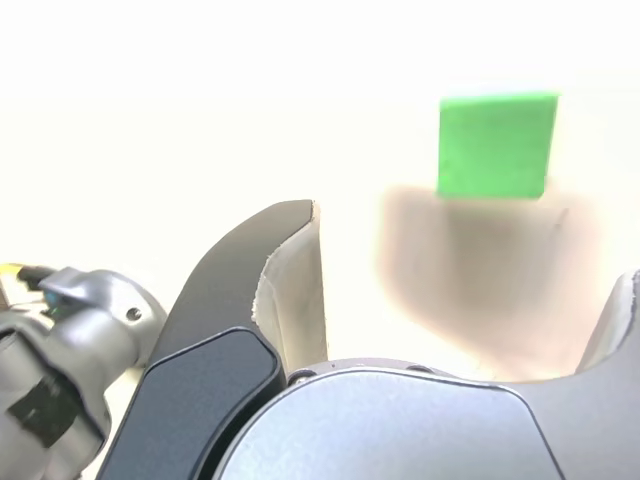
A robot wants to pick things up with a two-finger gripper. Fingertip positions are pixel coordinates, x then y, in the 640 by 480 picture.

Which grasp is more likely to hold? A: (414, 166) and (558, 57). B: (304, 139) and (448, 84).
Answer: A

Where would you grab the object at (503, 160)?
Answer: [[416, 133], [570, 130]]

